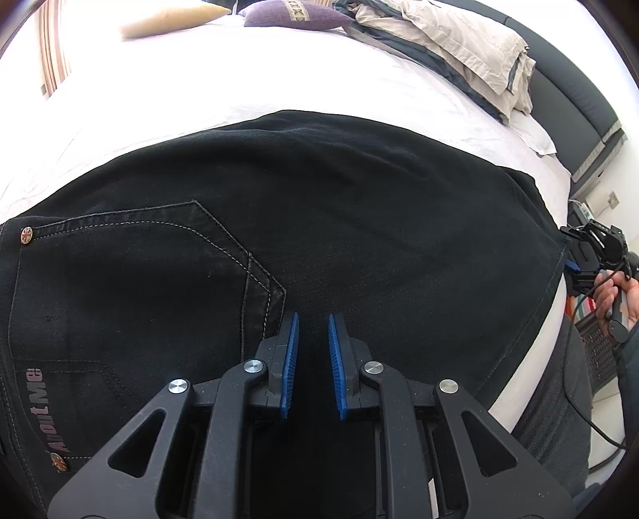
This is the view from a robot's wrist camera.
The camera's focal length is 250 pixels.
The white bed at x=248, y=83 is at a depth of 23.4 centimeters.
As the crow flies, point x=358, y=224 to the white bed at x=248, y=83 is 23.2 centimeters.
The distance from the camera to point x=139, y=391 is 8.0 centimeters.
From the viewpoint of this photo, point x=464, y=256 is 15.6 centimeters away.
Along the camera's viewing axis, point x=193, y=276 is 11.1 centimeters out.
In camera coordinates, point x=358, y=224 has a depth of 15.1 centimeters.
